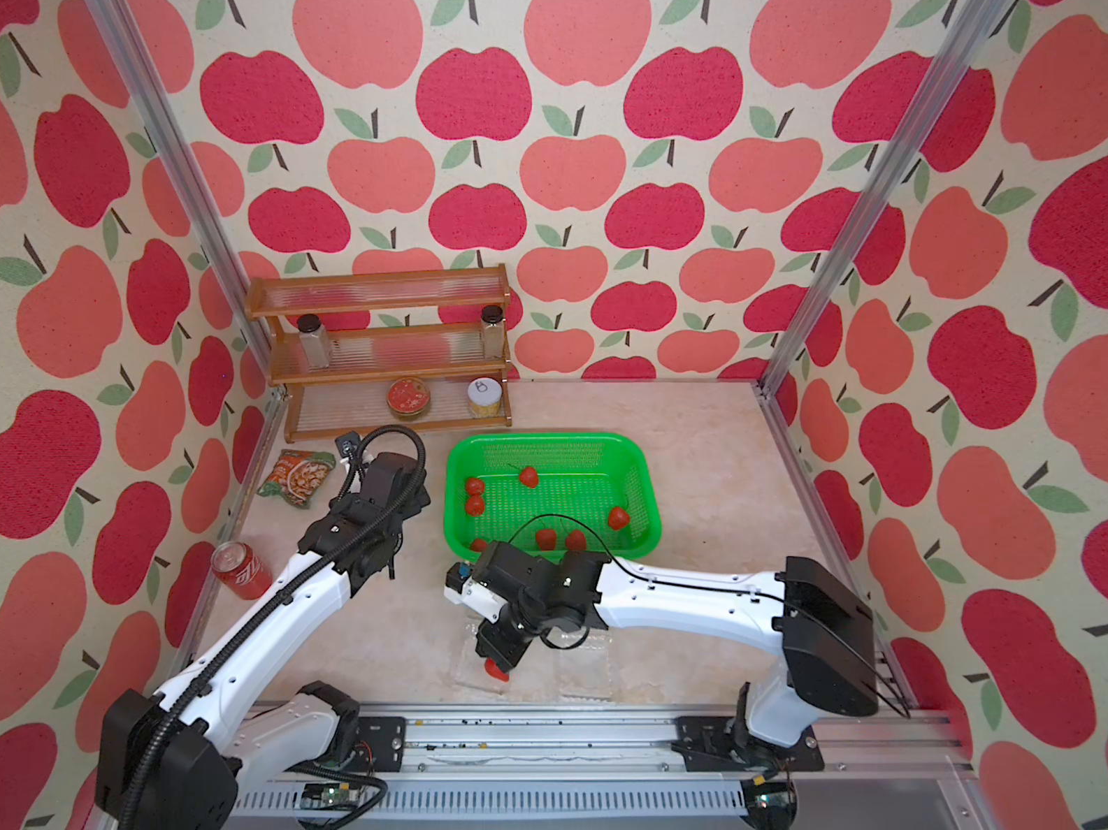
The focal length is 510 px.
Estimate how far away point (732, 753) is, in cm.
74.1
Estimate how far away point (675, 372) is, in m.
1.267
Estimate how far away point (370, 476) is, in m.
0.600
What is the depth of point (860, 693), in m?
0.430
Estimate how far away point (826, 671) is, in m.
0.425
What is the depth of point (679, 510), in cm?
101.2
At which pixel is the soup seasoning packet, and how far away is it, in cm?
(298, 476), 104.2 cm
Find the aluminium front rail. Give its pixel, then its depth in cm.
(544, 768), 74.3 cm
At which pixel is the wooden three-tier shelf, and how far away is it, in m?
(388, 351), 1.184 m
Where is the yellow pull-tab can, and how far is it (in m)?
(485, 395), 1.125 m
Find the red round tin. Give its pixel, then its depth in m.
(407, 399), 1.140 m
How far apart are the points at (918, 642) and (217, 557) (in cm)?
114.3
